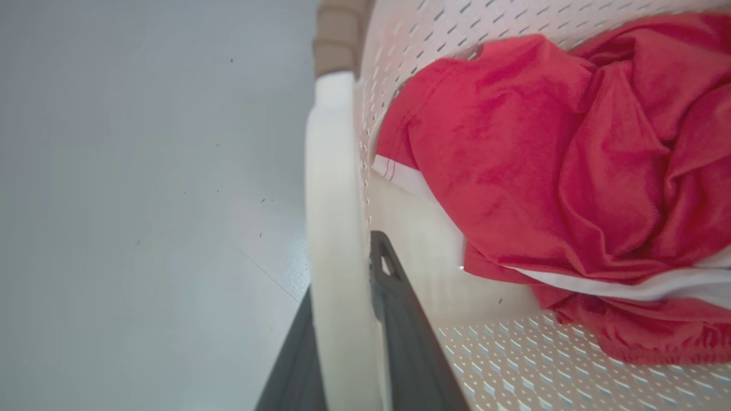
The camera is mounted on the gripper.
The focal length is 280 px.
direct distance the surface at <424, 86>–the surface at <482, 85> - 0.04 metres
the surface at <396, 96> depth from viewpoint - 0.16 metres
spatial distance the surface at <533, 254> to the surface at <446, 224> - 0.05 metres
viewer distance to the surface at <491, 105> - 0.17 metres
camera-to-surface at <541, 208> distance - 0.17 metres
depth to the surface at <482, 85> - 0.16 metres
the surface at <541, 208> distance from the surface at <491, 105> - 0.07 metres
